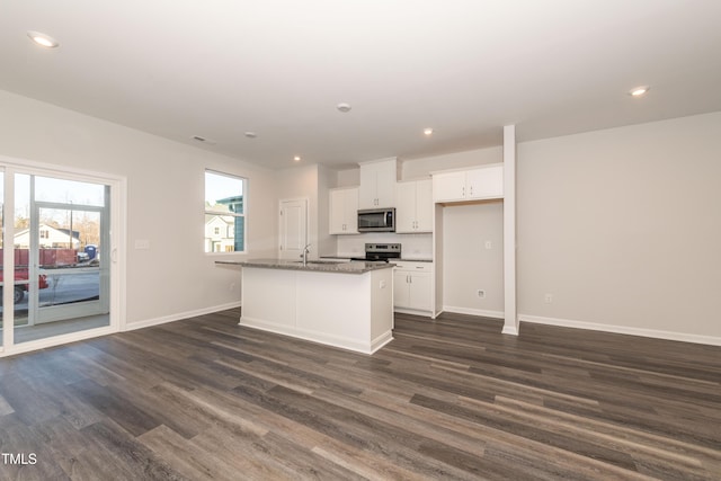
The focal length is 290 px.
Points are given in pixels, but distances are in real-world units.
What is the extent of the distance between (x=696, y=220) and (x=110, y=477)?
6057 mm

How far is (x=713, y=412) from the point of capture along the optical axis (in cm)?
211

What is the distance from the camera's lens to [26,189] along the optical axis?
331 cm

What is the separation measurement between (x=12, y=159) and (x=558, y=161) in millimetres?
6781

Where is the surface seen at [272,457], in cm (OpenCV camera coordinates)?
(-51, 126, 168)

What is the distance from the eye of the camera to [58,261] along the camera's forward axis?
11.7 ft

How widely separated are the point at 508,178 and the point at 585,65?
156cm

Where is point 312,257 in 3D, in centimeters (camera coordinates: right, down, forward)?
(-97, 34, 591)

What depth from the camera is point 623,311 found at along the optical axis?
3943 millimetres

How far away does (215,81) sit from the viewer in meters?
2.86

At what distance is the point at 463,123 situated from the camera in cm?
382

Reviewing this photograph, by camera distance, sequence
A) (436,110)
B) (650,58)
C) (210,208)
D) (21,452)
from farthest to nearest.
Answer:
(210,208) > (436,110) > (650,58) > (21,452)

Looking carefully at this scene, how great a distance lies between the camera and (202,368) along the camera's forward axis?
2.81 m

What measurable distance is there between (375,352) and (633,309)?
140 inches

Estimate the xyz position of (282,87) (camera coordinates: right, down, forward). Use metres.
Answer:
(-0.79, -1.55, 2.96)

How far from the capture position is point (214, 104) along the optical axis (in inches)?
131

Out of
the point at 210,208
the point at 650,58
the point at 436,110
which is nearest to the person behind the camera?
the point at 650,58

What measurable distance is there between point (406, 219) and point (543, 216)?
2116mm

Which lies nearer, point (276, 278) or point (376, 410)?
point (376, 410)

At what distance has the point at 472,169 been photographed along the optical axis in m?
4.41

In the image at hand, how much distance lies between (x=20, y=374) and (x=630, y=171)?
7183 millimetres

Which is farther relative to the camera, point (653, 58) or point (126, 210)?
point (126, 210)

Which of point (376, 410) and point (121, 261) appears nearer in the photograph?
point (376, 410)
